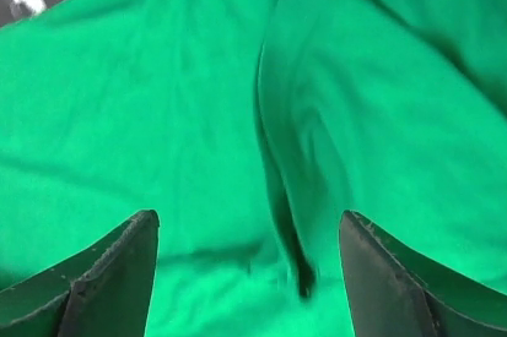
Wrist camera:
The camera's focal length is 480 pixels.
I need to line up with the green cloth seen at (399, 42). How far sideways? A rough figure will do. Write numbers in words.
Right seven centimetres
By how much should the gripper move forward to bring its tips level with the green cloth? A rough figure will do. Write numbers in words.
Ten centimetres
